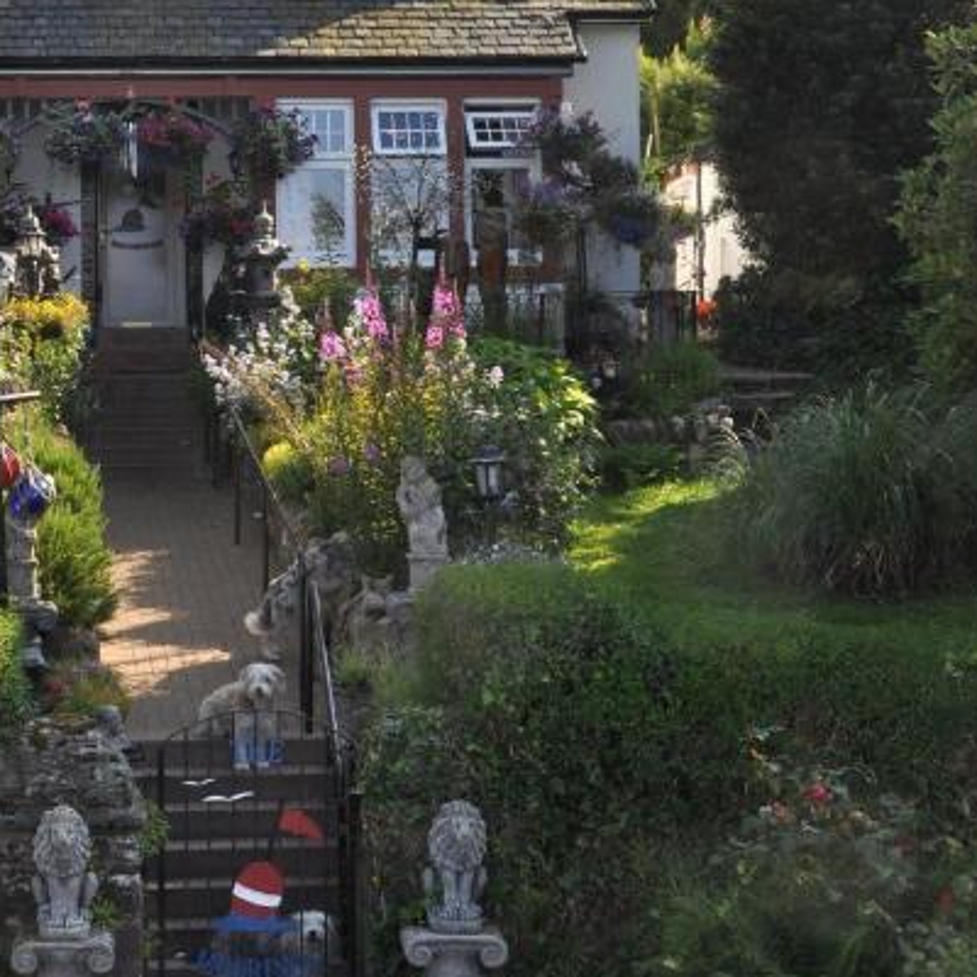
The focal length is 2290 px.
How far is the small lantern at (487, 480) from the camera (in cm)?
1251.6
